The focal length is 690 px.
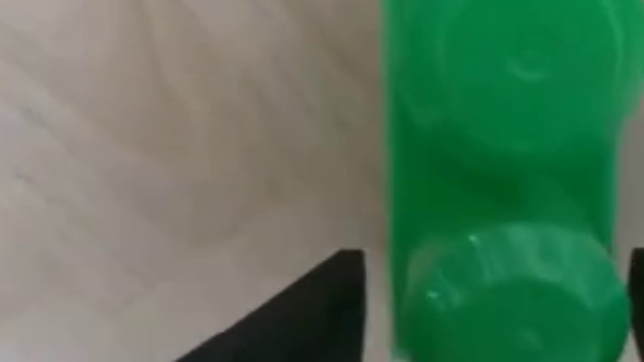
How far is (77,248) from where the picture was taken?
12.1 cm

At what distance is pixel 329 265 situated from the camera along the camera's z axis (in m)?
0.099

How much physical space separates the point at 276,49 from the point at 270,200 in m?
0.024

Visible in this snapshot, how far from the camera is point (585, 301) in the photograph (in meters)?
0.076

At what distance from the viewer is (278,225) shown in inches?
4.50

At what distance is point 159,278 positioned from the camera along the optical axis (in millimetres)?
121

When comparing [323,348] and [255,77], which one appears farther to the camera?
[255,77]

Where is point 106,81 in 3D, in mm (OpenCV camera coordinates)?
(-32, -15, 111)

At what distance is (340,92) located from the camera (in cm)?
10.6

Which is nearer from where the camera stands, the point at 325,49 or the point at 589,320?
the point at 589,320

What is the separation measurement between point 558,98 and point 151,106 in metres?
0.064

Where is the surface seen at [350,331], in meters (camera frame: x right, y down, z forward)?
(0.004, 0.020, 0.093)

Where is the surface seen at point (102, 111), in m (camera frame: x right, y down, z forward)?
(-0.033, -0.011, 0.113)

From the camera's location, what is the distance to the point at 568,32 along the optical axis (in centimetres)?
7.3

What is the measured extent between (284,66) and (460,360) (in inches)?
2.03

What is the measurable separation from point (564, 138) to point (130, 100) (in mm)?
67

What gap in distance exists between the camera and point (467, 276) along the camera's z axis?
79mm

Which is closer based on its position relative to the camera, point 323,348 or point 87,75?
point 323,348

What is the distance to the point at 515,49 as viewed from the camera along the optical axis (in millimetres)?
74

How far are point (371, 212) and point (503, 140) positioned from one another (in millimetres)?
38
